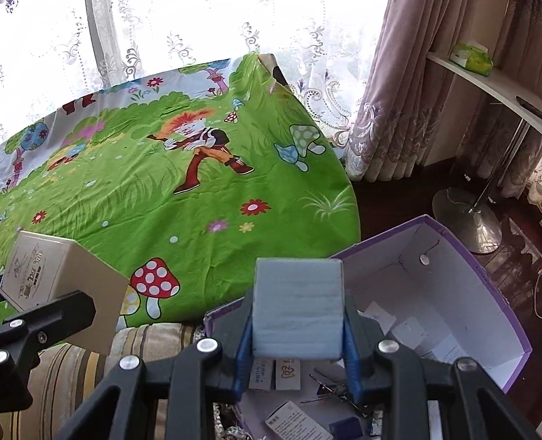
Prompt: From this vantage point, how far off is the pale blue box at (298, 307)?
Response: 0.094 m

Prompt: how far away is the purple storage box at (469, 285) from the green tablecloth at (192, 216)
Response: 0.372 m

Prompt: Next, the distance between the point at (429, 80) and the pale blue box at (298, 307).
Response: 1.035 m

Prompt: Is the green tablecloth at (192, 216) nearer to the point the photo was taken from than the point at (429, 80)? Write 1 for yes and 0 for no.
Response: 1

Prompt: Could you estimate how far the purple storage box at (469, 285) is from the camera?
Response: 0.268 m

